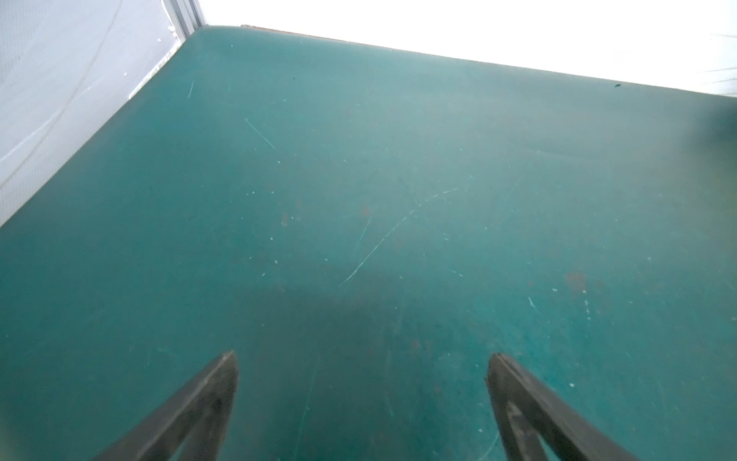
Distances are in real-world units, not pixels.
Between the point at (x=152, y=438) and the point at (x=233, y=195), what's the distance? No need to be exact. About 0.17 meters apart.
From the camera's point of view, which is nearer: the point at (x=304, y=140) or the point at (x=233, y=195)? The point at (x=233, y=195) is nearer.
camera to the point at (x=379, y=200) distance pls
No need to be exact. It's about 0.21 meters away.
